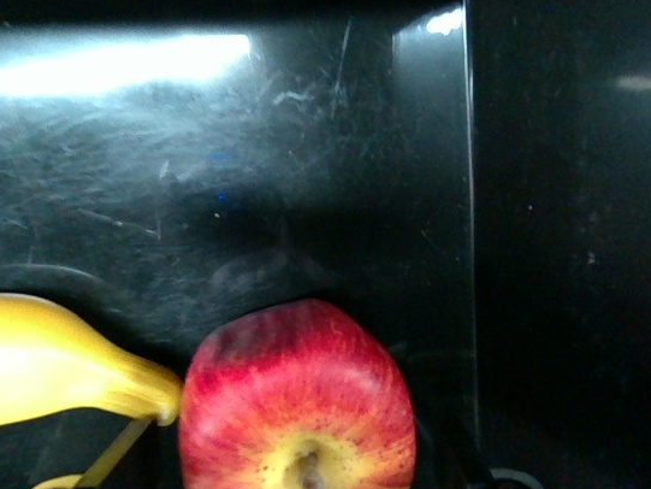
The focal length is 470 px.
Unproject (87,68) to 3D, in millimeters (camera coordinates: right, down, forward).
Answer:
(-73, -54, 142)

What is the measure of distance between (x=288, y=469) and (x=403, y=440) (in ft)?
0.101

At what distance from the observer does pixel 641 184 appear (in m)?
0.106

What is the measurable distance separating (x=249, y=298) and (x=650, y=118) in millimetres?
128

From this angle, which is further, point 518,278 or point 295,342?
point 518,278

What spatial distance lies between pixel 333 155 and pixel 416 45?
0.154 ft

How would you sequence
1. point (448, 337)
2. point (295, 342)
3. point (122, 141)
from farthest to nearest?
point (448, 337), point (122, 141), point (295, 342)

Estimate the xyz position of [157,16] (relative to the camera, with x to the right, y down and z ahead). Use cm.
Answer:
(-5.1, -7.0, 14.2)

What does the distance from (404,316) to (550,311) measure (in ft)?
0.181

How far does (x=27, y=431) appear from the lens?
164 millimetres

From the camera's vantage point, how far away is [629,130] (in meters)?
0.107

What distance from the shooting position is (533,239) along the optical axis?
145 millimetres

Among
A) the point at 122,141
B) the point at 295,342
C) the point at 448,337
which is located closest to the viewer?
the point at 295,342

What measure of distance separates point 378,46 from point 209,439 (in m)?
0.131

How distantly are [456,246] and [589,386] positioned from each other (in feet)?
0.220

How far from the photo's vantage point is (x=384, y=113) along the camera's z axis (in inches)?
6.40

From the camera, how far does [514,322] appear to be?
0.162 meters

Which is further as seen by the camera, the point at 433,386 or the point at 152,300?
the point at 433,386

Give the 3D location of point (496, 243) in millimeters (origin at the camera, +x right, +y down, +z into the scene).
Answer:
(61, 0, 165)

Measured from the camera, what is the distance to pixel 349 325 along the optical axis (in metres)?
0.135

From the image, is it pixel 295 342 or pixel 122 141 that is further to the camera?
pixel 122 141

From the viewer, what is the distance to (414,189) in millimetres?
171

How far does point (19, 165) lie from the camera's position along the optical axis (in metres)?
0.145
